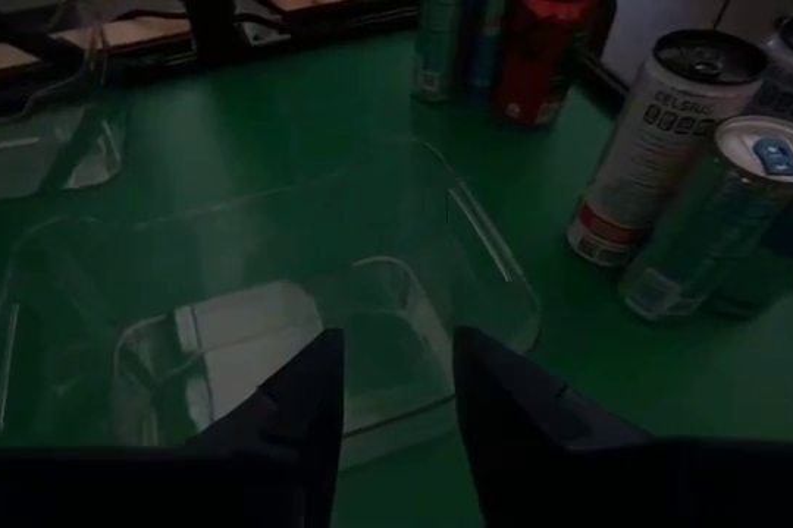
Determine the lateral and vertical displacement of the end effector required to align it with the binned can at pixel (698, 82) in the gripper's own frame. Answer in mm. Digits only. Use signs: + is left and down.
[-175, -59]
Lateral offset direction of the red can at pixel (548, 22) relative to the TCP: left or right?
right
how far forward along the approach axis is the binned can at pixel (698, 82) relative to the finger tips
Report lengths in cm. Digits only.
16.9
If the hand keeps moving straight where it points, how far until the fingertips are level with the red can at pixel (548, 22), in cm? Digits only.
33.1
